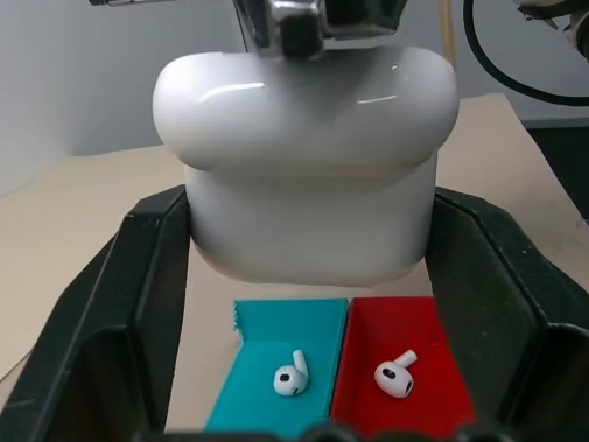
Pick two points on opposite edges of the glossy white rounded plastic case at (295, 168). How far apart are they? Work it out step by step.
True size ≈ 4.6 cm
Endpoints: (187, 173), (435, 163)
Size in pixels = √((435 - 187)² + (173 - 163)²) = 248 px
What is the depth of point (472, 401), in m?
0.07
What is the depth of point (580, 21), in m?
0.23
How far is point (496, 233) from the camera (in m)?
0.07
